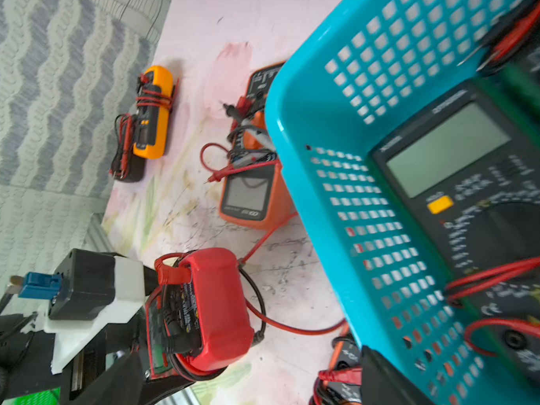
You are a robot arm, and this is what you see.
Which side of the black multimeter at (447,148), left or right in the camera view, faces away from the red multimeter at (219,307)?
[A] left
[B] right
[B] right
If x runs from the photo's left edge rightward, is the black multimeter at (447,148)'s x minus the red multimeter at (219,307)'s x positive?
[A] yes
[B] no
[A] yes
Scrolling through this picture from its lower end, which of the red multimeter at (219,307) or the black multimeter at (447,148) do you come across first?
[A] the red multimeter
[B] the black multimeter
[A] the red multimeter
